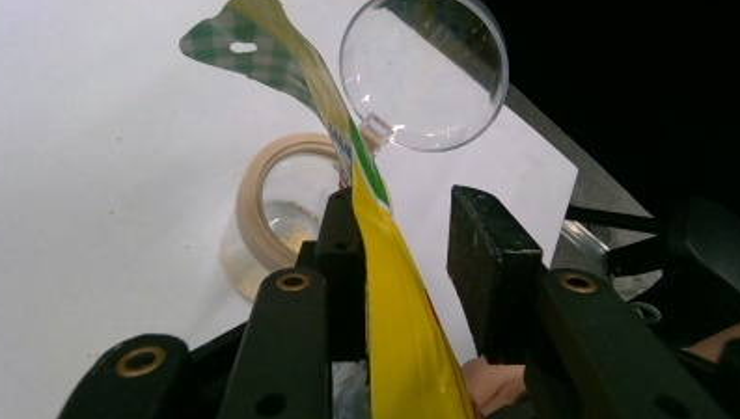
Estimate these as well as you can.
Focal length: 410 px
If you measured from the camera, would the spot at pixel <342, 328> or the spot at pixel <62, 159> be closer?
spot at pixel <342, 328>
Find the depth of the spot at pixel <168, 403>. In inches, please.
2
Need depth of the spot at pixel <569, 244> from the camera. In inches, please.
57
